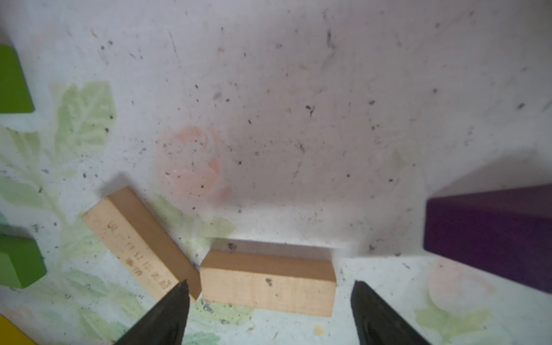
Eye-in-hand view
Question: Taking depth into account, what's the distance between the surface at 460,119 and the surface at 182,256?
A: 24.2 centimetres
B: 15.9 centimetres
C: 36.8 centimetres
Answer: B

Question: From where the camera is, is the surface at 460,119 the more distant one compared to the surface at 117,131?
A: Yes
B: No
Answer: B

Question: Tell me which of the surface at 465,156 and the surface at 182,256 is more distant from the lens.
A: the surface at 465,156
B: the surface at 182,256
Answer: B

